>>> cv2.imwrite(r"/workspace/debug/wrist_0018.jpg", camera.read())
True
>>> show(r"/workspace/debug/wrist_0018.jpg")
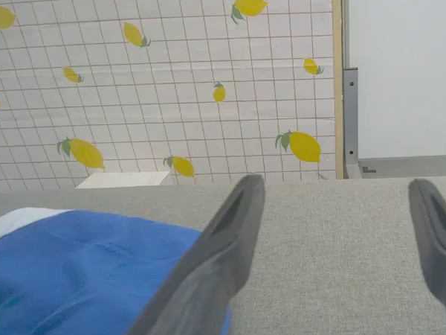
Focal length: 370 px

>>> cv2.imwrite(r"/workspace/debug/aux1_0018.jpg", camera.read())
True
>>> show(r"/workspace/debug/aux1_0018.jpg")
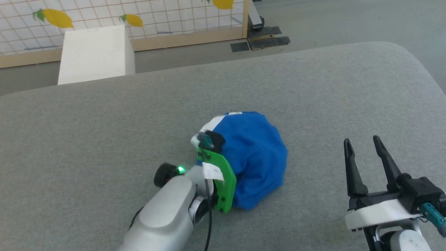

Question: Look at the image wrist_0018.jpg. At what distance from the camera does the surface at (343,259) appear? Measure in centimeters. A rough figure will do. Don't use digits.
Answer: thirty centimetres

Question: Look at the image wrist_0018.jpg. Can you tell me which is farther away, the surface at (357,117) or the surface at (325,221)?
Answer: the surface at (357,117)

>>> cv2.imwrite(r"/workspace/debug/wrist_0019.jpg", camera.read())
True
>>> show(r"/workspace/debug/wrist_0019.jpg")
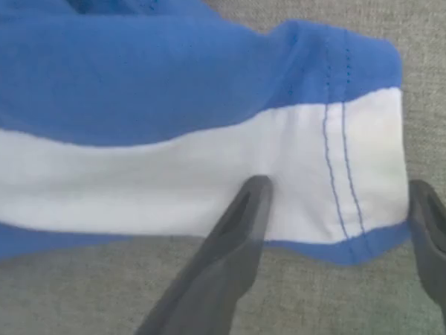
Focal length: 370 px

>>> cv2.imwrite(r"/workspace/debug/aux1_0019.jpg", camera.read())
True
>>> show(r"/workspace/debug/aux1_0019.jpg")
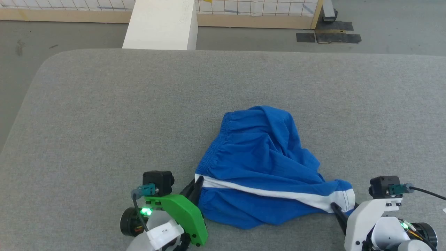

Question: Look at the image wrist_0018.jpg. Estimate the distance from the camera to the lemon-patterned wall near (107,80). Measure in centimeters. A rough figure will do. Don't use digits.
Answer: one hundred centimetres

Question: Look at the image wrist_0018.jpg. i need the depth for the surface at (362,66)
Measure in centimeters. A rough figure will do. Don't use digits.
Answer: ninety-five centimetres

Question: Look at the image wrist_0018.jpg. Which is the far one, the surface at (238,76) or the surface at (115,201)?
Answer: the surface at (238,76)

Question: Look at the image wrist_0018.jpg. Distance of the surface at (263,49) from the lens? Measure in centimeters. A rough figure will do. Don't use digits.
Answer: eighty-six centimetres

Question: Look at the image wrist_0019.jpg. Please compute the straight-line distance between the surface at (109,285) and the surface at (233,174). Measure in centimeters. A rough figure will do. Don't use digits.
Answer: six centimetres

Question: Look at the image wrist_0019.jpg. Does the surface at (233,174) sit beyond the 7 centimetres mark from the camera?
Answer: yes

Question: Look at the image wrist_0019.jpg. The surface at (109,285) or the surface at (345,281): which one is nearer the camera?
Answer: the surface at (345,281)

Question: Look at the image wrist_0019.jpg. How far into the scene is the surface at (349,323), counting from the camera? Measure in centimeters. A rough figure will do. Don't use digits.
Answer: ten centimetres

